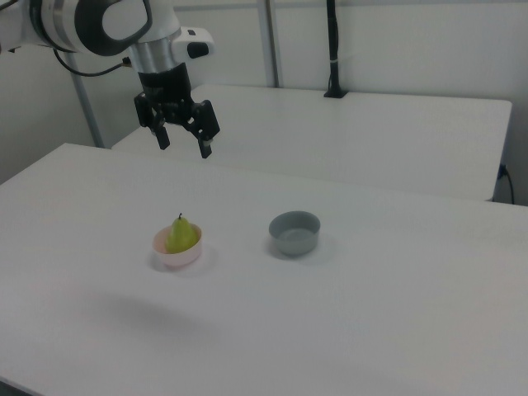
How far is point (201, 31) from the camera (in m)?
0.78
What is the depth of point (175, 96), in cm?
78.6
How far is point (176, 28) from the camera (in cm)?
74.7
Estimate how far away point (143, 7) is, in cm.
66.6
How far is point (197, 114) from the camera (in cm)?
79.9
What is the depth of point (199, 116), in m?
0.80
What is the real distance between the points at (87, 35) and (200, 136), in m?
0.25
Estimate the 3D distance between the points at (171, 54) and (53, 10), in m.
0.17
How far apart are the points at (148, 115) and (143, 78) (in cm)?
12.3
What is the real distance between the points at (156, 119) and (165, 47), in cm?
14.9
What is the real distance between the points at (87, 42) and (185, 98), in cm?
19.4
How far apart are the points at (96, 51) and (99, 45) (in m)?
0.01
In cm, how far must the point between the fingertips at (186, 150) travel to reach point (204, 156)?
4.9
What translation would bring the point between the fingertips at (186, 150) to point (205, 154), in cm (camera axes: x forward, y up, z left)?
-3.1, -1.0, -3.9
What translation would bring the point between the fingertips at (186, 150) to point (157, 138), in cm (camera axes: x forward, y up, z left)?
-0.2, 2.2, 4.9
